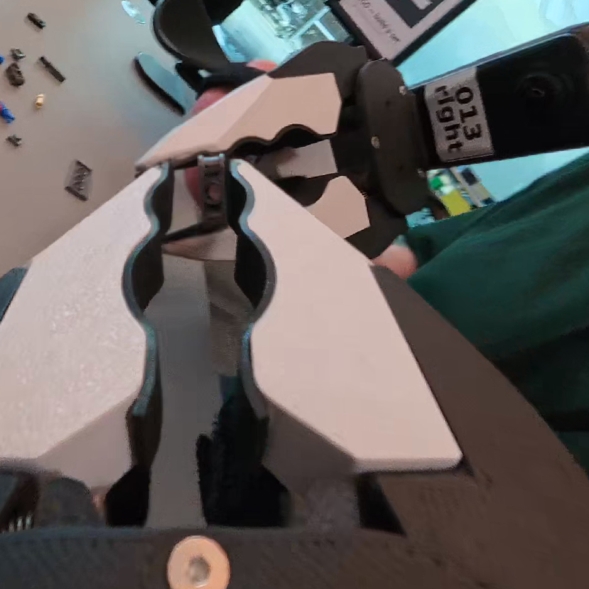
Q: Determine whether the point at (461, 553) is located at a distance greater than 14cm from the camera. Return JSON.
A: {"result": false}
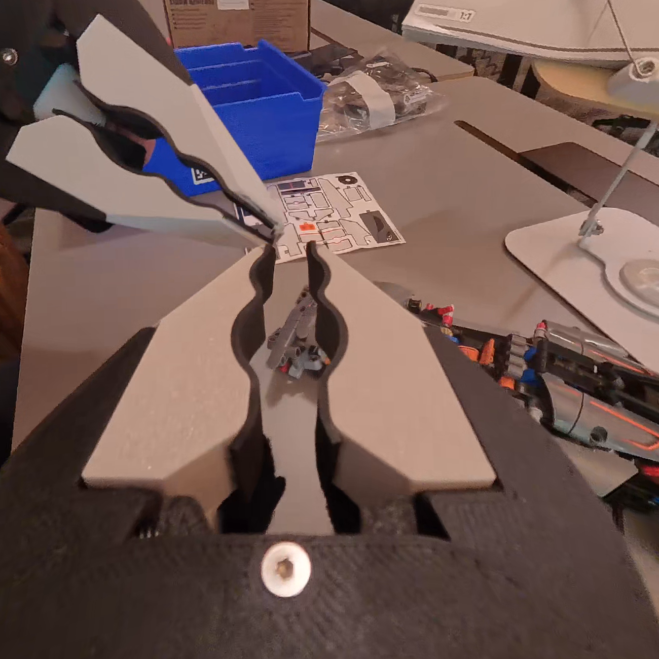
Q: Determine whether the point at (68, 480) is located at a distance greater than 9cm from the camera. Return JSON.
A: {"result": false}
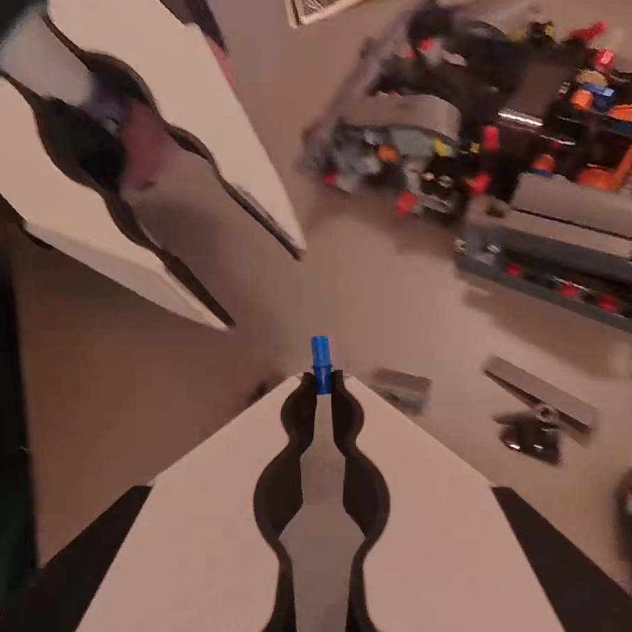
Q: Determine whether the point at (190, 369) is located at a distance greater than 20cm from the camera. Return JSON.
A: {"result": true}
